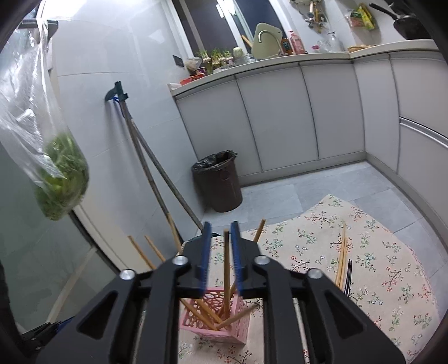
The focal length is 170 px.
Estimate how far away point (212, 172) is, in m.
0.896
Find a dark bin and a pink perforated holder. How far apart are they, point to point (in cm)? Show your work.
Dark bin: pixel (218, 182), depth: about 93.3 cm
Pink perforated holder: pixel (212, 328), depth: about 16.6 cm
Offset across the image: about 19.9 cm
Depth offset = 93.3 - 16.6 = 76.7 cm
Straight-line distance = sqrt(offset across the image^2 + depth offset^2) = sqrt(19.9^2 + 76.7^2) = 79.2 cm
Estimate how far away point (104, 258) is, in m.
0.277
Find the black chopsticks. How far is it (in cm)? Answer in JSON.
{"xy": [349, 277], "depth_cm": 21.9}
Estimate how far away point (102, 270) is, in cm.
26.7
